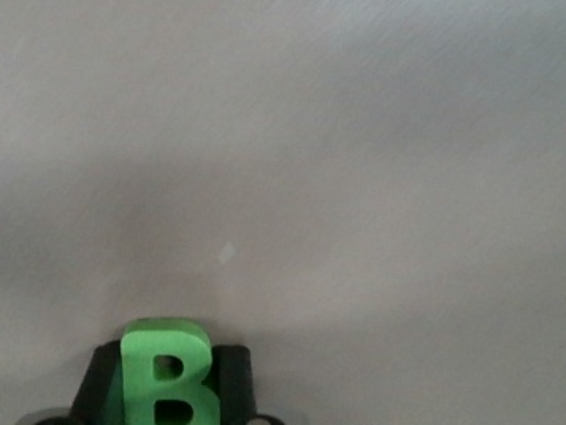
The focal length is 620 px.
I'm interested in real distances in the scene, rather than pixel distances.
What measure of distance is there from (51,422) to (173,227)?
0.178 feet

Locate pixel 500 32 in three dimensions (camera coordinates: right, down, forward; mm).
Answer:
(53, -44, 153)

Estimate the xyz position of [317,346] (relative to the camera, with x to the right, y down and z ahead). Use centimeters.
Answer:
(0.8, 3.4, 16.3)

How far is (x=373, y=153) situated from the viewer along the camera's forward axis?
6.11 inches

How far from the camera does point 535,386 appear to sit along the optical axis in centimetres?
17.1

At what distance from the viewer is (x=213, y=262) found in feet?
0.51

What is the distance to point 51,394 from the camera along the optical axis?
6.26 inches

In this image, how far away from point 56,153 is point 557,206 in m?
0.13

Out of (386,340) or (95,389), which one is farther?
(386,340)

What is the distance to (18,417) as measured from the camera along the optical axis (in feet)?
0.52

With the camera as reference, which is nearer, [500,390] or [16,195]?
[16,195]

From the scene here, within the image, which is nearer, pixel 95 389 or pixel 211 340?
pixel 95 389

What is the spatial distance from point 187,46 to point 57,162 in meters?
0.04

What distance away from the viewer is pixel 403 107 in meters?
0.15

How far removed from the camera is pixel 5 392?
0.517 feet

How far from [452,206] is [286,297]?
0.05 metres

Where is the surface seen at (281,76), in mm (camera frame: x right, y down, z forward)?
(-1, -33, 149)

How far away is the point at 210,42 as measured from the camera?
146 millimetres

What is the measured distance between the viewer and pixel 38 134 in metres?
0.15

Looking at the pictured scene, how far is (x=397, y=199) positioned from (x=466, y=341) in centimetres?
4.2

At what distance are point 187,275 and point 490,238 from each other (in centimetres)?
7.7
